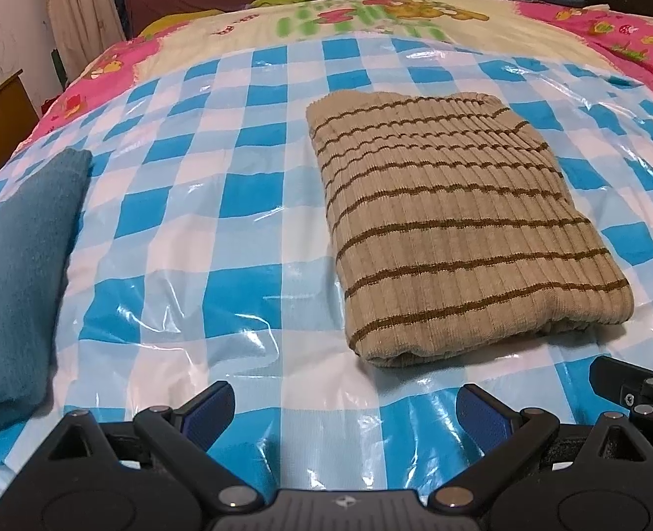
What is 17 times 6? It's 102
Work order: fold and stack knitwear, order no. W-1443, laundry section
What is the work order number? The work order number is W-1443.
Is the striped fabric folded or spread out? The striped fabric is folded into a neat bundle.
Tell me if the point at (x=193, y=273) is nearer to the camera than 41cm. Yep
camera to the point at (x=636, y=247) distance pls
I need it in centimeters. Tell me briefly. Somewhere near 22.8cm.
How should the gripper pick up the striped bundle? Pinch all the layers together, lift gently
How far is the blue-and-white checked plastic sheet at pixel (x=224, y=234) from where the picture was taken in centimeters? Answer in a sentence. Its depth is about 28.5cm.
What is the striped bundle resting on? It is resting on a shiny blue-and-white checked plastic sheet.
